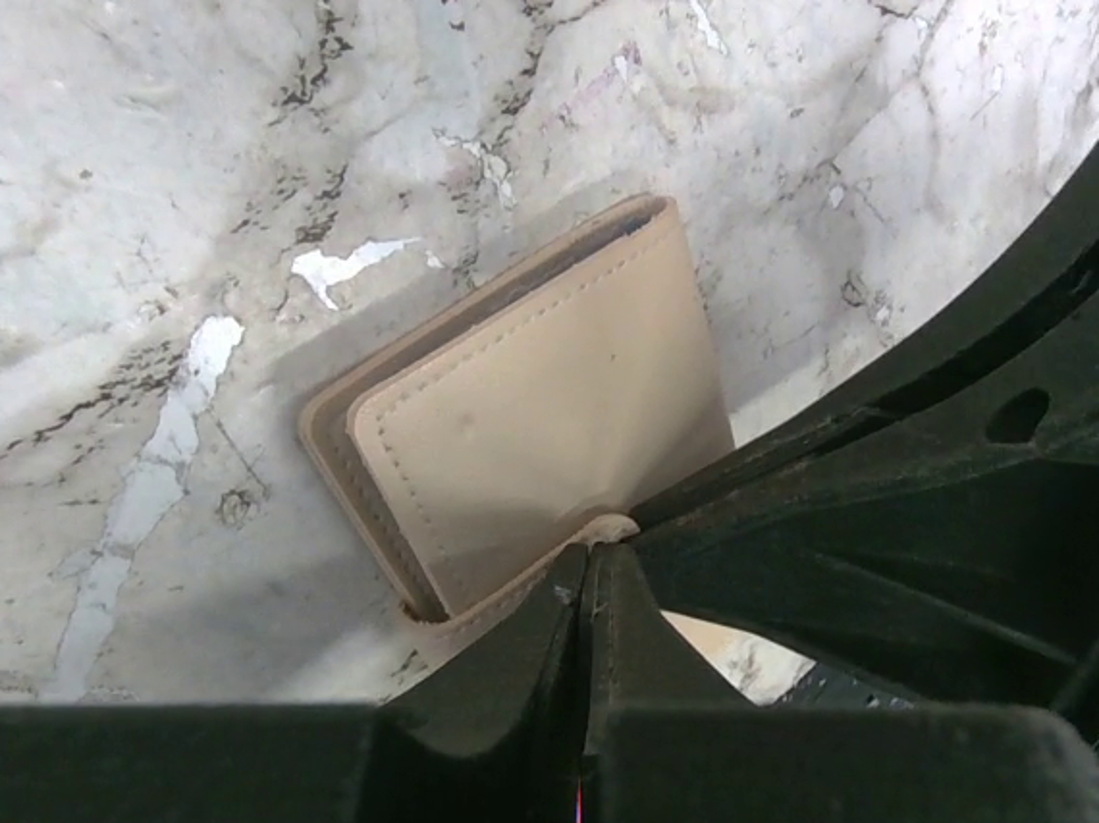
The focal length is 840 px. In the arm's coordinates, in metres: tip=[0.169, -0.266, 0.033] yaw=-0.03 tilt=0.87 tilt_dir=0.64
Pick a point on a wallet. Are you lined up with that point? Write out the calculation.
Wallet: at (536, 409)
Spot straight below the gripper: (509, 517)
Gap right in the image ≈ -0.005 m (measured in the arm's xy plane; from this camera angle, the point appears right of the landing spot)
Gap up in the image ≈ 0.028 m
Image right, in the arm's axes = (cos(yaw), sin(yaw)) = (cos(-0.03), sin(-0.03)) = (1.000, -0.030)
Image up, in the arm's axes = (-sin(yaw), cos(yaw)) = (0.030, 1.000)
Move = gap right * image right + gap up * image up = -0.005 * (1.000, -0.030) + 0.028 * (0.030, 1.000) = (-0.004, 0.028) m
Goal = tip + move = (0.169, -0.266) + (-0.004, 0.028) = (0.165, -0.238) m
Distance to move = sqrt((-0.004)^2 + 0.028^2) = 0.028 m
Lined up (within 0.02 m)? 0.028 >= 0.02, so no
